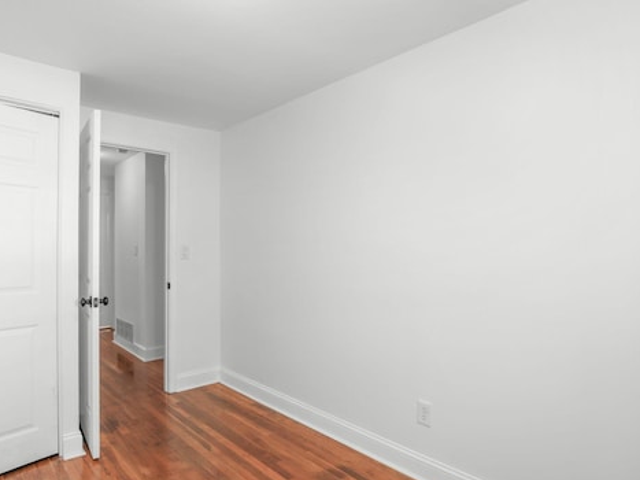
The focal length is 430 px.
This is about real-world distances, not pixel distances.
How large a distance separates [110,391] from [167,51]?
10.1ft

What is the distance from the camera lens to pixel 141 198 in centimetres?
531

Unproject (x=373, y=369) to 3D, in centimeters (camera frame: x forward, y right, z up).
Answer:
(283, 35, -87)

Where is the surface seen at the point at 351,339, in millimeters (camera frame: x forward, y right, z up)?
(2992, 219, -707)

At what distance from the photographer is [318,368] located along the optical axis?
3225mm

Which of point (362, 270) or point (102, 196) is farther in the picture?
point (102, 196)

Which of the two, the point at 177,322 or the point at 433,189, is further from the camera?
the point at 177,322

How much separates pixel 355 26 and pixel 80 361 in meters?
2.88

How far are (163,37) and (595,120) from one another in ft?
7.28

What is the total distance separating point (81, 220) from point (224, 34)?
5.58 feet

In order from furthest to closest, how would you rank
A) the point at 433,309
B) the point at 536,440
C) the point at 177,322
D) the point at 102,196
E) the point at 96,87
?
the point at 102,196 → the point at 177,322 → the point at 96,87 → the point at 433,309 → the point at 536,440

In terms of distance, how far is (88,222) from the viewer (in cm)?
272

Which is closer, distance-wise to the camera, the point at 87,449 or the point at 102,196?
the point at 87,449

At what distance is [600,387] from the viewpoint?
73.8 inches

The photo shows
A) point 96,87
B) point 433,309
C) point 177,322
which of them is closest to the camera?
point 433,309

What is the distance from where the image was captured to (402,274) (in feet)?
8.79

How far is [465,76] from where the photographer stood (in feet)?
7.89

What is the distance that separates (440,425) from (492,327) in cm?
67

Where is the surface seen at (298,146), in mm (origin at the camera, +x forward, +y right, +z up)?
(3473, -183, 753)

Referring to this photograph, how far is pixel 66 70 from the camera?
9.09ft

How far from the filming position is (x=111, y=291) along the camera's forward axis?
672 cm

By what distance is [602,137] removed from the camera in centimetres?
191

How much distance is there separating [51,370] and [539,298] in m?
2.91
